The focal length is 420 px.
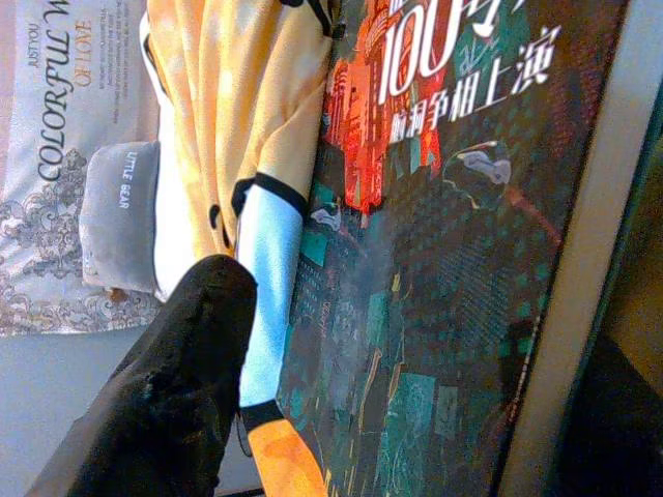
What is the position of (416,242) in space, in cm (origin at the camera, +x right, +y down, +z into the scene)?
(2.1, -0.1, 10.5)

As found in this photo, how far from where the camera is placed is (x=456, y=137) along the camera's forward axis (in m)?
0.092

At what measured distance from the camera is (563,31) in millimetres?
65

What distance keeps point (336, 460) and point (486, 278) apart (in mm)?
100

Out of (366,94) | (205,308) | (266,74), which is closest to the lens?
(205,308)

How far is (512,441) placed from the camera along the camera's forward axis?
68 mm

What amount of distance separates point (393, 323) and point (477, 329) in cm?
3.7

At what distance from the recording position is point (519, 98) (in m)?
0.073

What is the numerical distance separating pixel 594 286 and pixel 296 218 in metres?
0.145

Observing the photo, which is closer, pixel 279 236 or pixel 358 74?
pixel 358 74

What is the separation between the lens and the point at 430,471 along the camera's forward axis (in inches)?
3.42

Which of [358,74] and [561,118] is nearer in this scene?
[561,118]

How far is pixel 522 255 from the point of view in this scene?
0.068 meters

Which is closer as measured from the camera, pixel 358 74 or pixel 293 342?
pixel 358 74

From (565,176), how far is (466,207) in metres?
0.024

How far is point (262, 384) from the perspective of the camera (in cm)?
21.1

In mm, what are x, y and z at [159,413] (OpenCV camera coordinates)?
(-25, 24, 61)

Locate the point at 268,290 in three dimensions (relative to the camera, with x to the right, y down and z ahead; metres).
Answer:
(-0.029, 0.021, 0.200)

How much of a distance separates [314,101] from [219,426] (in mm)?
155

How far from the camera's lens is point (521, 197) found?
0.070 metres

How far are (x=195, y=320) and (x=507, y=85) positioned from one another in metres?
0.070

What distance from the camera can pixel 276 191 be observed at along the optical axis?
0.194 metres

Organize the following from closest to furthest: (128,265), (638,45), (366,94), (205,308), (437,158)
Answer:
(638,45) < (205,308) < (437,158) < (366,94) < (128,265)
